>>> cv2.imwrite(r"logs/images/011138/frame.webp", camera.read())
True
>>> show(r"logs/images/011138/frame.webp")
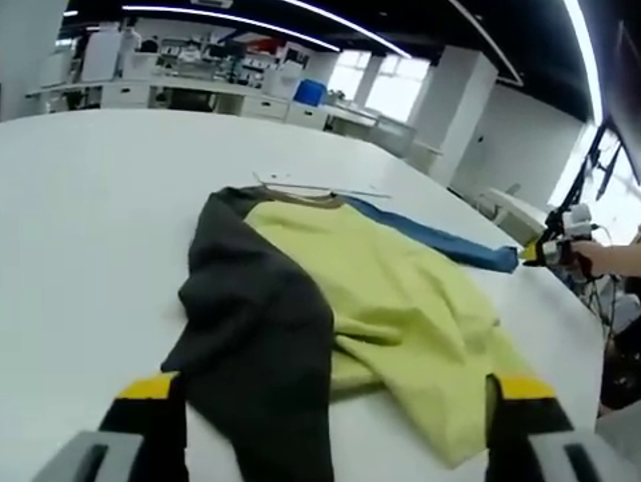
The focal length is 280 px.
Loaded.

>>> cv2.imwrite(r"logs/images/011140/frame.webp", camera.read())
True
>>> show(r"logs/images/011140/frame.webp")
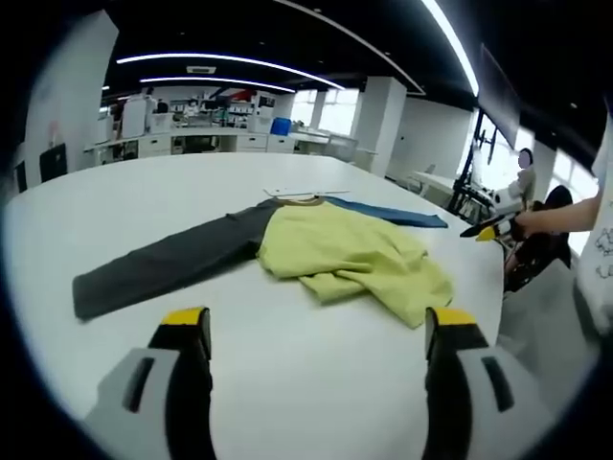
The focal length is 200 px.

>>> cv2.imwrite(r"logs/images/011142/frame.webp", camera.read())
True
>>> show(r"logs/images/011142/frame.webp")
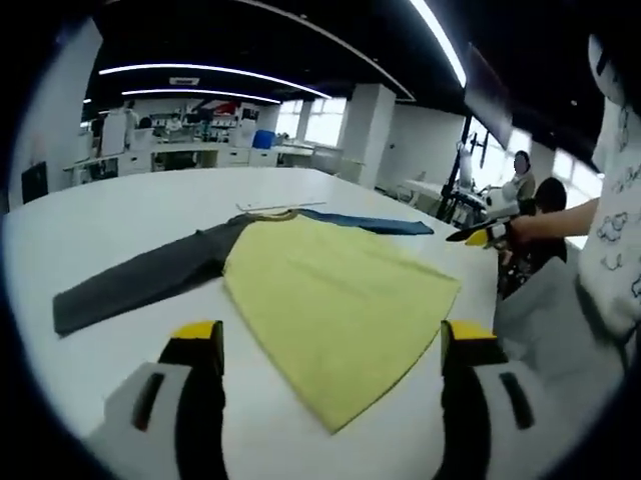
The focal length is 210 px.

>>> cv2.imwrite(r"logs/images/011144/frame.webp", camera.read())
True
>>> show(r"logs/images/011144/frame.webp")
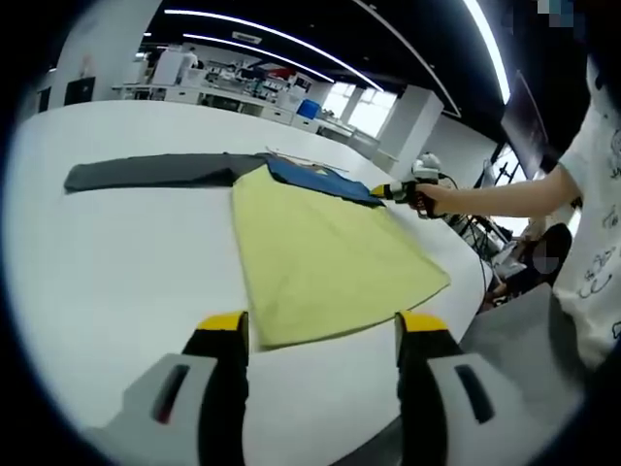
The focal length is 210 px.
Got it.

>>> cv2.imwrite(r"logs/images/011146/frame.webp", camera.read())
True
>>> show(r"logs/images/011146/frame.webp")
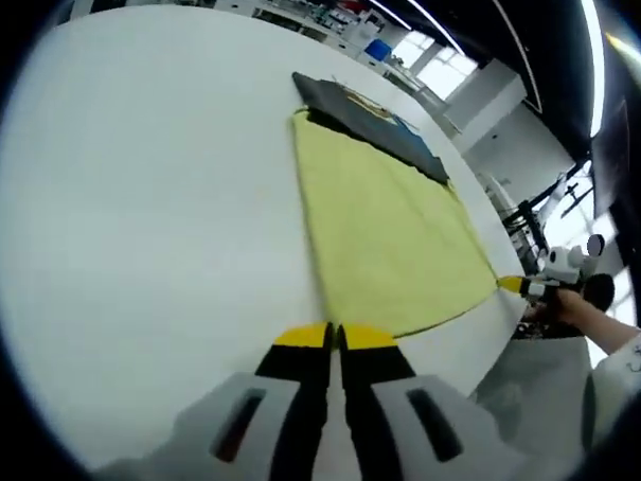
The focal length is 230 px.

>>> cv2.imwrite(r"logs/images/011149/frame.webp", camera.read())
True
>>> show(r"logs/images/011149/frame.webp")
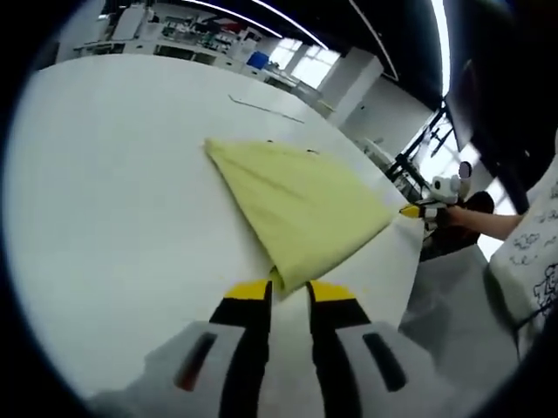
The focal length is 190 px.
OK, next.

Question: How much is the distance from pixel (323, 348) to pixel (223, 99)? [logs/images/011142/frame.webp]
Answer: About 289.3 in apart.

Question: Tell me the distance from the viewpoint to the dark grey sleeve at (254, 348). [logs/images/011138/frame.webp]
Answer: Looks like 6.5 in.

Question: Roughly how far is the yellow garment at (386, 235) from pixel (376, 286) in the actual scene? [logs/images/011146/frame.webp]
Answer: Roughly 2.2 in in a straight line.

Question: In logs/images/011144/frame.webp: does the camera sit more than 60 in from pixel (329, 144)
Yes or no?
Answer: no

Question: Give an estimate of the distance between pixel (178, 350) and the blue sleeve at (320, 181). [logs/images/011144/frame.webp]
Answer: My estimate is 16.6 in.

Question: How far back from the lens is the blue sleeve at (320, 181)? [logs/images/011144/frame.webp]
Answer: 18.1 in or so.

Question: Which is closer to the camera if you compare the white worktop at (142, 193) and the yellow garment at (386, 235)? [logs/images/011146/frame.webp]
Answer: It's the white worktop.

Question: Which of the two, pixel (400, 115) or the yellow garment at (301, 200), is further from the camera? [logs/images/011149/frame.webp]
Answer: Pixel (400, 115), I'd say.

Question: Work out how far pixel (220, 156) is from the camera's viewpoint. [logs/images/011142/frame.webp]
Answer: The camera is 80.2 in from pixel (220, 156).

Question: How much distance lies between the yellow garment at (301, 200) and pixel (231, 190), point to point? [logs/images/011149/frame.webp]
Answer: About 3.7 in.

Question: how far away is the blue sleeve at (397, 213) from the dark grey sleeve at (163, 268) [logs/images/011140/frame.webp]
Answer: Around 23.3 in, point to point.

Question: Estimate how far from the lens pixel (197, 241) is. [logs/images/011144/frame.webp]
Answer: 7.2 in, roughly.

